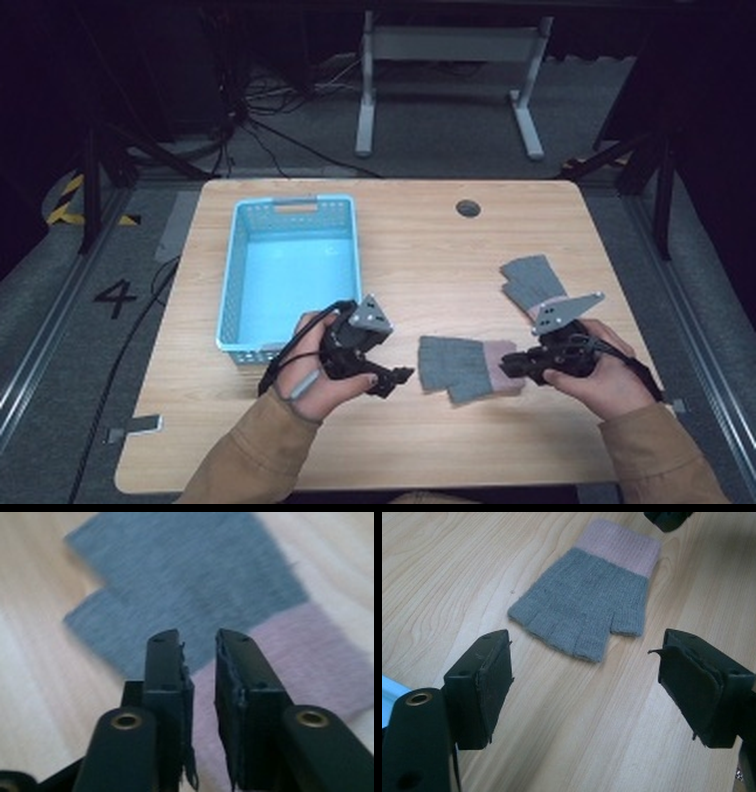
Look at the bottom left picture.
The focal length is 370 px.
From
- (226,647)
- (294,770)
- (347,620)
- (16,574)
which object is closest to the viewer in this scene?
(294,770)

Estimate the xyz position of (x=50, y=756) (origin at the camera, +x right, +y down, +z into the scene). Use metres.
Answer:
(-0.061, 0.047, 0.165)

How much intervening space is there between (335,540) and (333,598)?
0.106 feet

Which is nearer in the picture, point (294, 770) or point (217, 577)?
point (294, 770)

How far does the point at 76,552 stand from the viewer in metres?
0.193

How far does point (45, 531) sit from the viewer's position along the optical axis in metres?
0.202

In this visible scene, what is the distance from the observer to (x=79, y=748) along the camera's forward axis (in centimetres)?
16.5

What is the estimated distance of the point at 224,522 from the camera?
18.9 centimetres

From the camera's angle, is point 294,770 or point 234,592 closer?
point 294,770

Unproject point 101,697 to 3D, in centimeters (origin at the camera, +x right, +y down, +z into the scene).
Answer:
(-4.0, 2.1, 17.1)

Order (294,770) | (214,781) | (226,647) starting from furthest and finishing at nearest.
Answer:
(214,781)
(226,647)
(294,770)

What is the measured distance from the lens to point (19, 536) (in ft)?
0.665

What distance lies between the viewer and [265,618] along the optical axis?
170 millimetres

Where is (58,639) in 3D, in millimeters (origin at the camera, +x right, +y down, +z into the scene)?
(-64, -6, 182)

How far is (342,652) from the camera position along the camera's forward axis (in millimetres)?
157

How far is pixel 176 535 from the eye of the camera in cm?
18.9

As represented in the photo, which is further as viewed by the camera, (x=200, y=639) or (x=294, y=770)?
(x=200, y=639)

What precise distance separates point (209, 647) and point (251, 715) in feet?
0.298

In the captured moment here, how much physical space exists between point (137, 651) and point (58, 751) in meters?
0.057

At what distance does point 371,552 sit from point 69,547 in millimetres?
156

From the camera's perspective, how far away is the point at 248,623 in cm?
17.0

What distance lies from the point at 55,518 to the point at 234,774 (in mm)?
181
